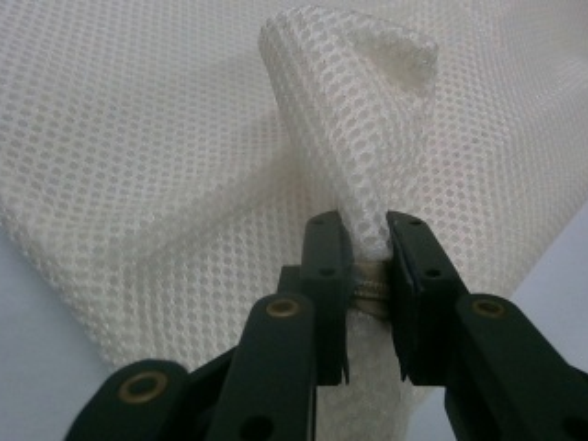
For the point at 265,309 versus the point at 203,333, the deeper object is the point at 203,333.
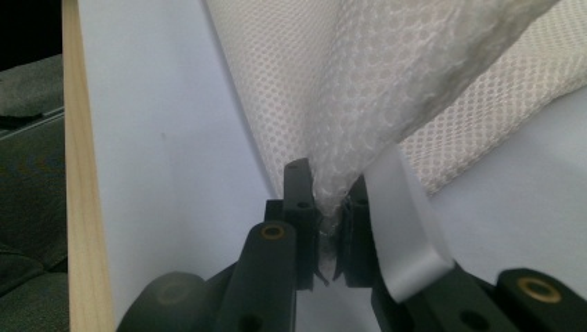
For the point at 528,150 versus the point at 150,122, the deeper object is the point at 150,122.
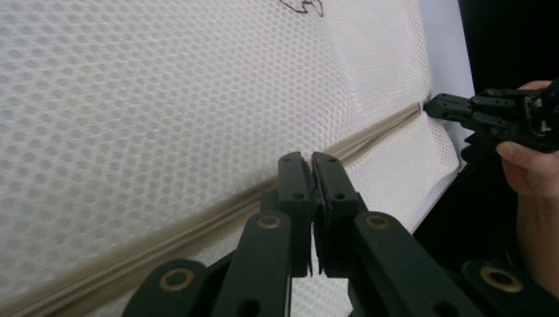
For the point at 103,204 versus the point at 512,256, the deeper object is the point at 512,256.
